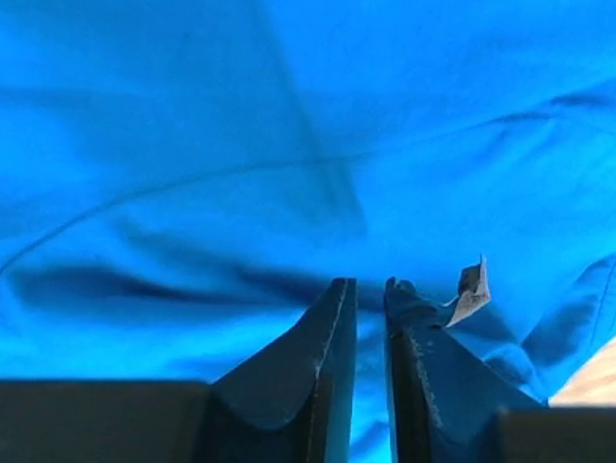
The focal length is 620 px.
What's the camera depth reading for point (33, 225) (m)? Tell me briefly.
=> The z-distance from the camera to point (33, 225) is 0.155 m.
Depth check: is the blue cloth at pixel (346, 30) in front of point (98, 248) from the camera's point of view? Answer yes or no.
=> Yes
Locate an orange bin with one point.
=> I can't tell, because I don't see any orange bin.
